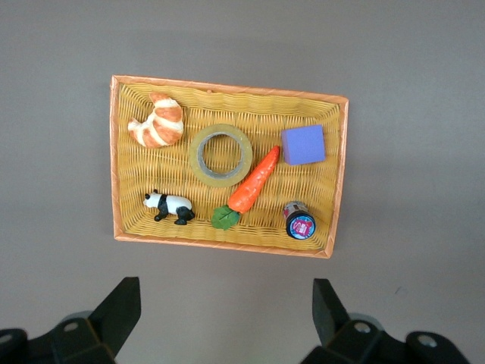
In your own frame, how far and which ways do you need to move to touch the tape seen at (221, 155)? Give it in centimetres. left: 3.5 centimeters / up: 8.3 centimeters / forward: 40.5 centimeters
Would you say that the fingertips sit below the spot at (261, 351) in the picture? no
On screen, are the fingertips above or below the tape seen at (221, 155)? below
